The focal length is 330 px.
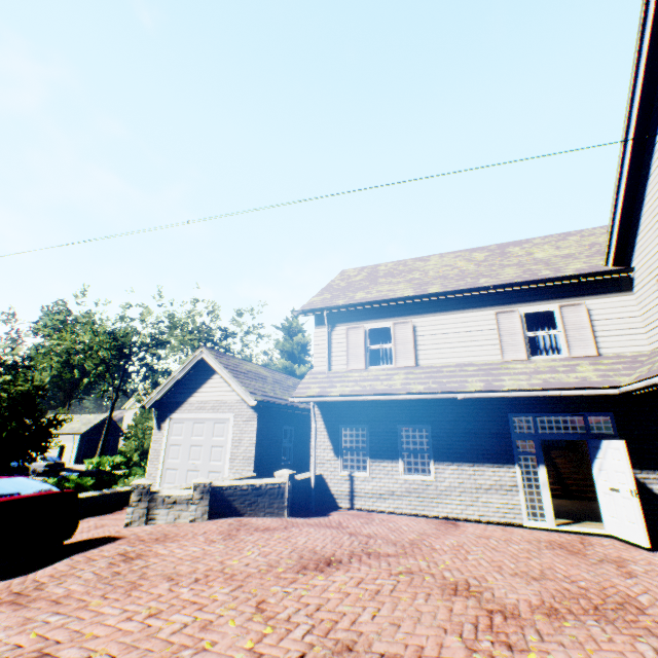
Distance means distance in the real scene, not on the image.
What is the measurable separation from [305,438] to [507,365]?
404 inches

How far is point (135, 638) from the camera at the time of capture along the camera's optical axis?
3418 mm

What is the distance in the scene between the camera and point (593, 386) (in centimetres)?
817

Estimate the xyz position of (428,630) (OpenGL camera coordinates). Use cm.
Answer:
(112, -340, -370)

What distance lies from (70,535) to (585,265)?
1483 centimetres

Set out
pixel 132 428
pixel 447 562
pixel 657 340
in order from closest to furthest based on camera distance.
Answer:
1. pixel 447 562
2. pixel 657 340
3. pixel 132 428

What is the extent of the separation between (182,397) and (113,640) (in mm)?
11729

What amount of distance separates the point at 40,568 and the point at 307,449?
11933 mm

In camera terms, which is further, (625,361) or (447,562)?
(625,361)

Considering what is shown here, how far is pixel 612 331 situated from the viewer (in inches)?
370

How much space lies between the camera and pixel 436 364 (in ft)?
35.7

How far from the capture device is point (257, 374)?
51.7 feet

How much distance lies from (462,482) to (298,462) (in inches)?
320

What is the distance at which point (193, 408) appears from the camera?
45.8ft

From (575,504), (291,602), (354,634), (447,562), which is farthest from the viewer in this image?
(575,504)

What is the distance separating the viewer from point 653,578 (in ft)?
18.7

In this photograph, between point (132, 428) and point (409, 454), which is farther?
point (132, 428)

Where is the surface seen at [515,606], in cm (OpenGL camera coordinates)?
(252, -374, -444)

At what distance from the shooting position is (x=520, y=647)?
350 cm

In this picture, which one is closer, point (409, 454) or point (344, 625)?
point (344, 625)

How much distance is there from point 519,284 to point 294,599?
33.0 feet

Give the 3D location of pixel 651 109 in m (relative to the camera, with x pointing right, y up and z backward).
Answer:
(7.65, 5.21, -7.81)

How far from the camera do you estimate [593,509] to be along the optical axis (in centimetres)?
1083
